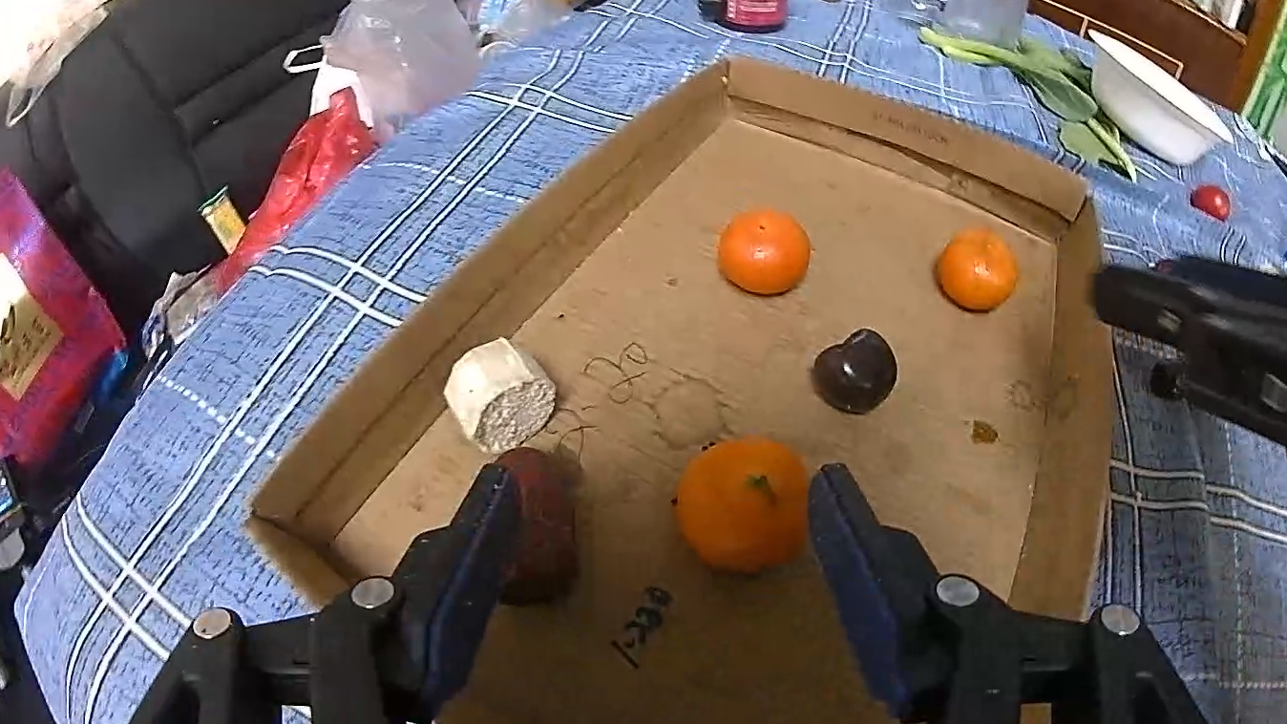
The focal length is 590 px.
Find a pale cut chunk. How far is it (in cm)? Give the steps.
Pixel: (502, 399)
Opposite edges: (457, 422), (542, 367)
Span in the image = sqrt((542 - 457)^2 + (422 - 367)^2) = 101 px
True span: about 3.0 cm
Distance = focal length * true span / span in the image = 590 * 3.0 / 101 = 17.5 cm
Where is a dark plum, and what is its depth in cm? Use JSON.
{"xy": [855, 371], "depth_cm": 17.6}
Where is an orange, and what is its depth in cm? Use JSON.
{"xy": [743, 516], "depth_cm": 13.6}
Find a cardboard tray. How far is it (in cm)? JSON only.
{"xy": [516, 270], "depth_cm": 20.5}
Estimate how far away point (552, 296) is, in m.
0.224
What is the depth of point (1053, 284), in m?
0.233
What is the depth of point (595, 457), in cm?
17.7
